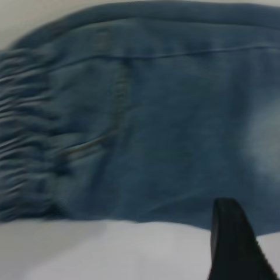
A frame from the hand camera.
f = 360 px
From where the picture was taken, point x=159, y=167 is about 33.6 centimeters away.
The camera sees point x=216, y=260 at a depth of 8.6 centimeters.
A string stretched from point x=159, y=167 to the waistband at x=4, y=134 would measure 13.8 centimeters.
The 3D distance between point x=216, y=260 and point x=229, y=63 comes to 31.4 centimeters.
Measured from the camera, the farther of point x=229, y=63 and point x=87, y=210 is point x=229, y=63.
